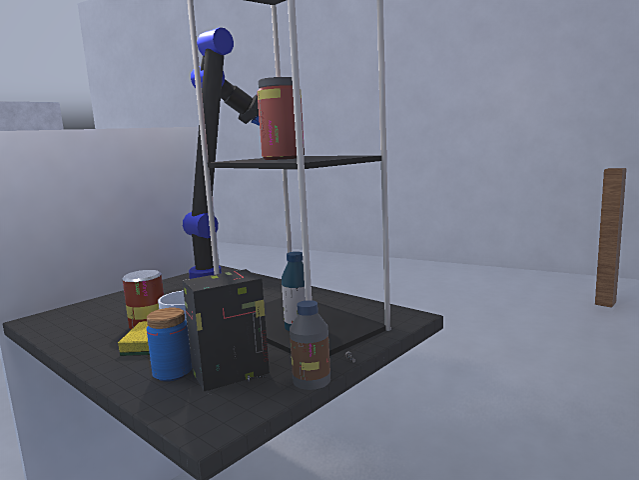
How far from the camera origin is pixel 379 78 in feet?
2.683

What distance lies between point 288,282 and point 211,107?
1.932ft

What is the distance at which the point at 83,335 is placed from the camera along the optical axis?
3.163 feet

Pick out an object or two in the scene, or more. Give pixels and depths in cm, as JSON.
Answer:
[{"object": "jar", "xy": [277, 118], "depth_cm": 86.9}, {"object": "bottle", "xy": [310, 348], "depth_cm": 69.7}, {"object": "box", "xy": [226, 327], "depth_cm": 72.0}]

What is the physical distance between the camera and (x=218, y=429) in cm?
62.4

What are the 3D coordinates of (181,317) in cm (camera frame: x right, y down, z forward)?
(-21.4, 12.0, 75.3)

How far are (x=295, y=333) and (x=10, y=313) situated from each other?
2.467ft

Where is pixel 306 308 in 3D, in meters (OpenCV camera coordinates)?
(-0.019, 0.098, 0.699)

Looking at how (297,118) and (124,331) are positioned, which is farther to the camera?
(124,331)

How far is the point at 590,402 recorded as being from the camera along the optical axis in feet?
5.635

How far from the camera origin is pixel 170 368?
2.454 feet

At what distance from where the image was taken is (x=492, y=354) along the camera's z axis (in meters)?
2.122

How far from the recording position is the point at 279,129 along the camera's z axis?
2.863ft

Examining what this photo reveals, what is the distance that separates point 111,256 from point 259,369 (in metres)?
0.664

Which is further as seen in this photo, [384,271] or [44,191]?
[44,191]

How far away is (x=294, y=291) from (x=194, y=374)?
0.224m

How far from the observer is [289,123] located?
2.868 ft

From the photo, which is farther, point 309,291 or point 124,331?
point 124,331
